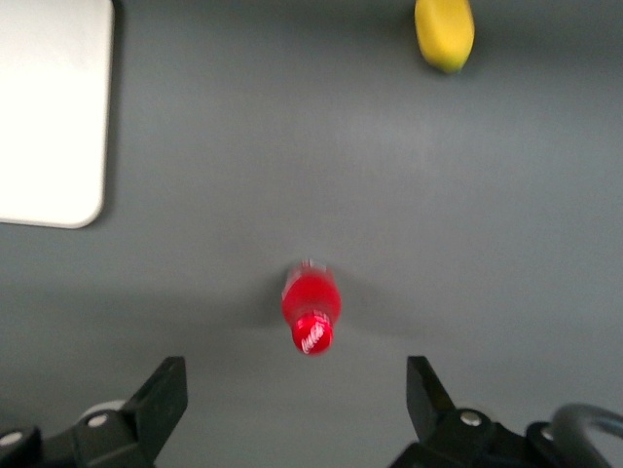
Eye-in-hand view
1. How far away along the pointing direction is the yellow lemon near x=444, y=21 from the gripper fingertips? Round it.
Around 25 centimeters.
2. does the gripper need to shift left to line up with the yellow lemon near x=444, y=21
Nope.
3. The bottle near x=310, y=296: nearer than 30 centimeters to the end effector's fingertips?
Yep.
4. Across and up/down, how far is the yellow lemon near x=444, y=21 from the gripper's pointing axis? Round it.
Right by 14 centimeters; up by 23 centimeters.
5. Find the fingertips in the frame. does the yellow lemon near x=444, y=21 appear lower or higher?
Higher.
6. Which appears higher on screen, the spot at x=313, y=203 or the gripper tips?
The spot at x=313, y=203.
